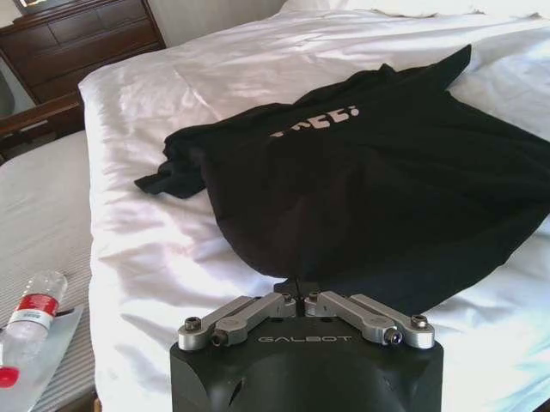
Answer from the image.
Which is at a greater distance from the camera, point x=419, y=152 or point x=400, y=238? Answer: Point x=419, y=152.
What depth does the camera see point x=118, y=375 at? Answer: 336mm.
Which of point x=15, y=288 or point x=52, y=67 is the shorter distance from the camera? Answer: Point x=15, y=288.
